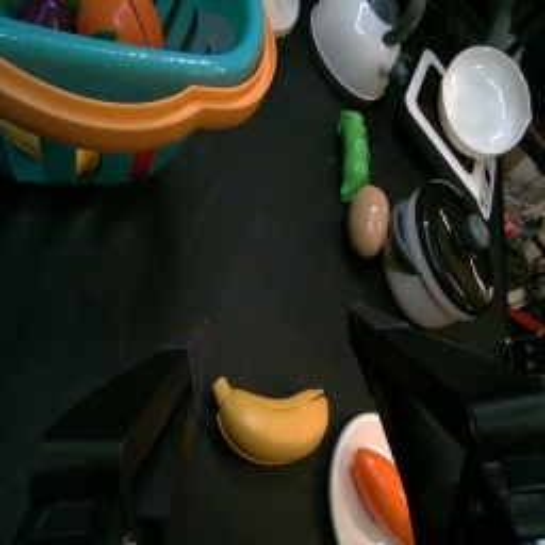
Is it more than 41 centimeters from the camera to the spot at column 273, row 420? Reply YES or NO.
NO
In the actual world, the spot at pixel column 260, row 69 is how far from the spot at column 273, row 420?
20.7 centimeters
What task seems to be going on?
A gripper seems to be reaching for a toy banana on a dark table.
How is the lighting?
Dim, with dark shadowy areas
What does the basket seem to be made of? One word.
Plastic
